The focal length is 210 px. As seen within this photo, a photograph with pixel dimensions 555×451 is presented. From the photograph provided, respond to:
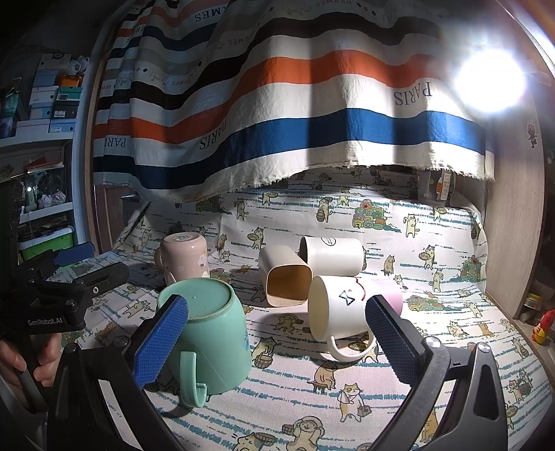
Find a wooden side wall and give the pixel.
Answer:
[513,226]

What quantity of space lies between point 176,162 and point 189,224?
6.77 inches

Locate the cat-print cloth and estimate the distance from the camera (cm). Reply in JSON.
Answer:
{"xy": [444, 317], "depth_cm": 24.4}

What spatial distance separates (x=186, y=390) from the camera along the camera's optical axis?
0.12 meters

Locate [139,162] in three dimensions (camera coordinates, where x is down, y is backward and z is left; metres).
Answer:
(-0.196, -0.469, 0.375)

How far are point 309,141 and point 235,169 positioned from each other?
15.9 cm

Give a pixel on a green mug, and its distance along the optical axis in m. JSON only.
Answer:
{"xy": [208, 337], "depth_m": 0.142}

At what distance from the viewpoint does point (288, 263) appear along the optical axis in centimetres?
30.0

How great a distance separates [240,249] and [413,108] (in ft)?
1.70

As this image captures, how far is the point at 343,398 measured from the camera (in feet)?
0.49

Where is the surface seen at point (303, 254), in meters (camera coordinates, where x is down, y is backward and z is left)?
(0.039, -0.404, -0.050)

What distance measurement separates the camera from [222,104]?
0.44m

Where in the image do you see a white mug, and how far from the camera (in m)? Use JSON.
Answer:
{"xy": [331, 257], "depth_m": 0.361}

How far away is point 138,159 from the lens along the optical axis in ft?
1.53

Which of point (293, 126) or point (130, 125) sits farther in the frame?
point (130, 125)

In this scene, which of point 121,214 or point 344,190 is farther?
point 121,214

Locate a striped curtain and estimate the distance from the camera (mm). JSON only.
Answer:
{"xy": [278, 104], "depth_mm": 339}

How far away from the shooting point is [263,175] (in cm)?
37.1

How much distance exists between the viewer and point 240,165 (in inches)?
14.81

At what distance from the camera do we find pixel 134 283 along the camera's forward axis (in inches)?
13.66

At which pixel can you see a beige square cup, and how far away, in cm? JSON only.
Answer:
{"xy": [284, 276], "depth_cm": 37.3}

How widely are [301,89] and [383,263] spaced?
401 mm

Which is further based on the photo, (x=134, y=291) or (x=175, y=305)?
(x=134, y=291)
